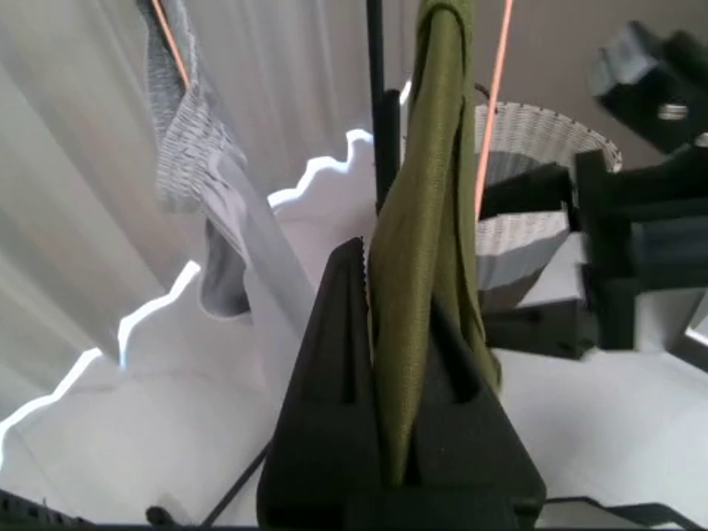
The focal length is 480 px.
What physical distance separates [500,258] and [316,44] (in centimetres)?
87.9

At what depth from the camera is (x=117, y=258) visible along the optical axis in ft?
4.217

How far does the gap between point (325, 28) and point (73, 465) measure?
141.5 cm

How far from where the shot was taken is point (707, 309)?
1143 mm

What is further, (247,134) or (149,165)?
(247,134)

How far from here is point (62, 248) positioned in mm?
1140

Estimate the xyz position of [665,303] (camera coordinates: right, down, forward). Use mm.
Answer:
(847, 102, 1340)

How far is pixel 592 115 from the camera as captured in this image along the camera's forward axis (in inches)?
61.62

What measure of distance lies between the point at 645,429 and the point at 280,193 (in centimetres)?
127.4

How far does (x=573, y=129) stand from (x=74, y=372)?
1465 mm

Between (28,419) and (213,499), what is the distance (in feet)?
1.970

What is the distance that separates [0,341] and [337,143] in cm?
124.2

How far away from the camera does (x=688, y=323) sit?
127.4 cm

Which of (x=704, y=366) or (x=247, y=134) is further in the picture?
(x=247, y=134)

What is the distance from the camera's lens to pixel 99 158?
1.108 meters

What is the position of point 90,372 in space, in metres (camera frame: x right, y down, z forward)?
(-0.766, 0.312, 1.353)

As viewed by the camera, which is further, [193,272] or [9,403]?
[193,272]

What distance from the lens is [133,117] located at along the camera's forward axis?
1122 millimetres

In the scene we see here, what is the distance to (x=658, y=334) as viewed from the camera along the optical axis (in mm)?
1286

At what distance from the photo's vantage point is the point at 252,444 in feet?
3.899

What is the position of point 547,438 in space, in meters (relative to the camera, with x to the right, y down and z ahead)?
(0.456, 0.408, 1.147)
